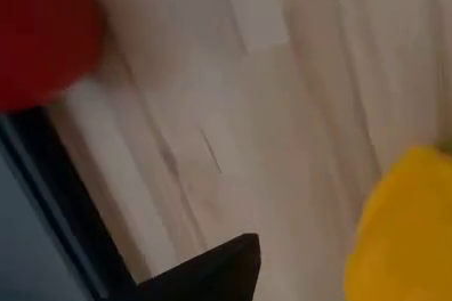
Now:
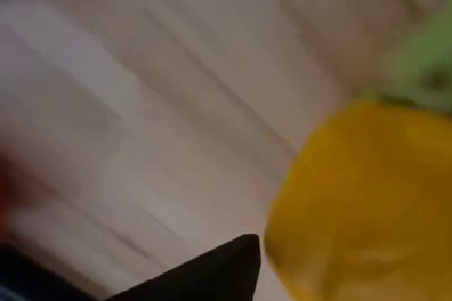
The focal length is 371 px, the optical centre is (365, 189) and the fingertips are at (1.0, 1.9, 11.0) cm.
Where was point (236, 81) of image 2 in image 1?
[365, 79]
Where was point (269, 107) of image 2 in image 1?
[378, 112]
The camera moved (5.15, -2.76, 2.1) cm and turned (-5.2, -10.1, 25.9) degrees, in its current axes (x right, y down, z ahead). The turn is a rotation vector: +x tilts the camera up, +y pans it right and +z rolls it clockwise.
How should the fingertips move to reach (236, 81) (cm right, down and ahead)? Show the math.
Match in image 1: (365, 79)
Lens distortion: small
Corrected for the turn = (365, 79) rotated by (5.2, 10.1, -25.9) degrees = (372, 39)
Shift in x = 372 - 236 = 136 px
Pixels from centre = 372 - 365 = 7 px
Depth = (focal length * move right - pixels from centre * move ahead) / shift = (371 * 5.15 - 7 * 2.1) / 136 = (1910.65 - 14.7) / 136 = 1895.95 / 136 = 13.9 cm
Right of the camera = (x - centre x) * depth / focal length = (236 - 365) * 13.9 / 371 = -4.8 cm
Down from the camera = (y - centre y) * depth / focal length = (81 - 189) * 13.9 / 371 = -4.0 cm
From the fingertips = (right, down, depth) - fingertips = (-4.8, -4.0, 13.9) - (1.0, 1.9, 11.0) = (-5.8, -5.9, 2.9) cm
Would the fingertips close on that exact spot? no
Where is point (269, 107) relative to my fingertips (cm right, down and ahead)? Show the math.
Match in image 1: (378, 112)
Lens distortion: small
Corrected for the turn = (378, 112) rotated by (5.2, 10.1, -25.9) degrees = (399, 63)
Shift in x = 399 - 269 = 130 px
Pixels from centre = 399 - 365 = 34 px
Depth = (focal length * move right - pixels from centre * move ahead) / shift = (371 * 5.15 - 34 * 2.1) / 130 = (1910.65 - 71.4) / 130 = 1839.25 / 130 = 14.1 cm
Right of the camera = (x - centre x) * depth / focal length = (269 - 365) * 14.1 / 371 = -3.6 cm
Down from the camera = (y - centre y) * depth / focal length = (107 - 189) * 14.1 / 371 = -3.1 cm
From the fingertips = (right, down, depth) - fingertips = (-3.6, -3.1, 14.1) - (1.0, 1.9, 11.0) = (-4.6, -5.0, 3.1) cm
Would the fingertips close on that exact spot? no
